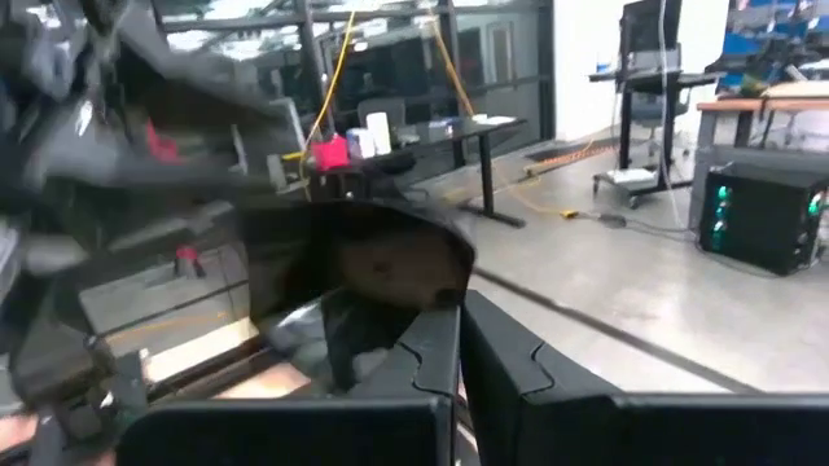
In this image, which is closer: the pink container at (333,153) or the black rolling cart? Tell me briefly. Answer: The pink container is nearer the lens.
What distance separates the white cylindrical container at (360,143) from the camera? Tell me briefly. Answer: Depth: 236.1 centimetres.
